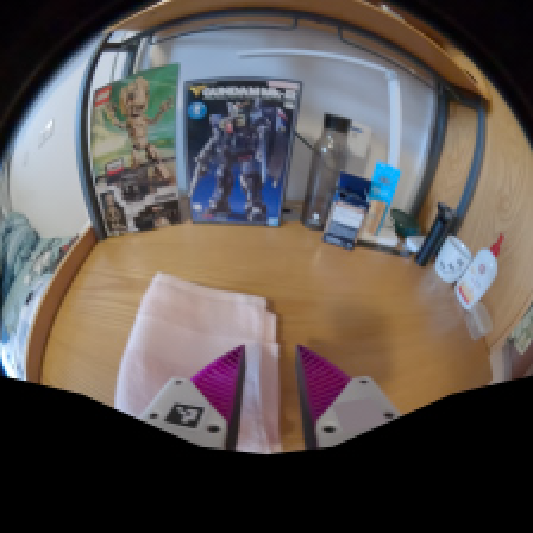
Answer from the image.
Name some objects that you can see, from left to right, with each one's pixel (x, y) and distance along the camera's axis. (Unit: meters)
1. Gundam model kit box: [134, 117]; 0.247 m
2. pink folded cloth: [182, 327]; 0.244 m
3. Gundam model kit box: [239, 132]; 0.295 m
4. gray transparent bottle: [331, 146]; 0.337 m
5. dark blue small box: [348, 210]; 0.361 m
6. light blue package: [384, 179]; 0.341 m
7. dark green object: [405, 224]; 0.474 m
8. black cylindrical bottle: [434, 239]; 0.356 m

